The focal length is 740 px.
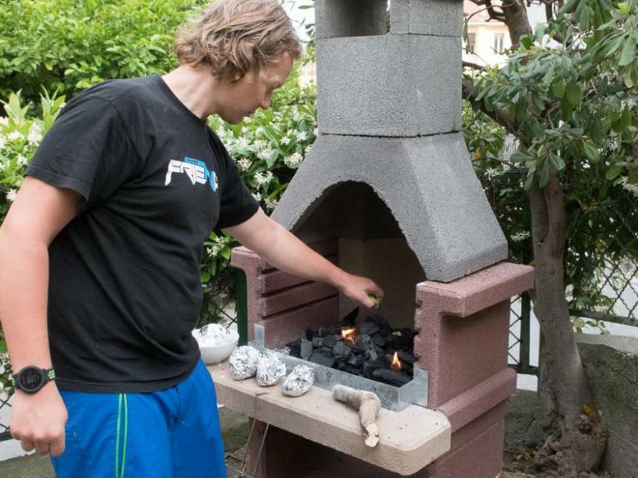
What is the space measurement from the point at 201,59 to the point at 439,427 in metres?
1.37

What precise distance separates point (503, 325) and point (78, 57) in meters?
4.44

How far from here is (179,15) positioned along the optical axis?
636 cm

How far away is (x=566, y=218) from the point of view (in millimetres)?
3457

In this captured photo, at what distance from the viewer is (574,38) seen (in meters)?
2.52

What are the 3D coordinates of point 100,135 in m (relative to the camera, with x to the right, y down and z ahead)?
(-0.53, -0.25, 1.84)

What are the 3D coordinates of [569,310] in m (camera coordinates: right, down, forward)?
(1.27, 0.36, 3.70)

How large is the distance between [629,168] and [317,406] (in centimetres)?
164

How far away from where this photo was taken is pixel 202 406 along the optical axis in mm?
2349

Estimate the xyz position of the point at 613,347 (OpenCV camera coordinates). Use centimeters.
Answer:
(136, 50, 337)

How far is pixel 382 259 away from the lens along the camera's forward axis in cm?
344

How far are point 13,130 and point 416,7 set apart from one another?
182 cm

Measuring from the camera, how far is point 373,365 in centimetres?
280

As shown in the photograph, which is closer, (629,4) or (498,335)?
(629,4)

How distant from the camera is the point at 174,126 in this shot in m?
2.04

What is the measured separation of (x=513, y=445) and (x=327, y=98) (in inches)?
83.3

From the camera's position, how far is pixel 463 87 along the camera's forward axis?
333cm

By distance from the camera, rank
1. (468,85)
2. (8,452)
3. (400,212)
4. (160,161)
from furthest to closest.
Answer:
(8,452)
(468,85)
(400,212)
(160,161)

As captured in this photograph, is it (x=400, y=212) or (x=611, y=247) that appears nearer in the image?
(x=400, y=212)

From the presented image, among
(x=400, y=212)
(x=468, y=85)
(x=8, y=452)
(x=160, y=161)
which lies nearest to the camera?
(x=160, y=161)

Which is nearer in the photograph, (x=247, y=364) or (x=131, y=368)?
(x=131, y=368)

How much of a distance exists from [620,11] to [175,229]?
141 centimetres

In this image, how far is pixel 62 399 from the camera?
197cm
